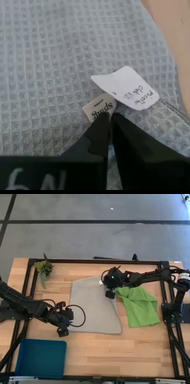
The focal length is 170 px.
Where's the grey towel at column 17, row 79 relative to the claw, left or right? Use a full sentence.
To grasp the grey towel at column 17, row 79, the jaws have to slide left.
Distance the end effector must still advance to draw even with the grey towel at column 17, row 79? Use a full sentence.
The grey towel at column 17, row 79 lies ahead of the gripper tips, along the gripper axis, by 2.3cm.
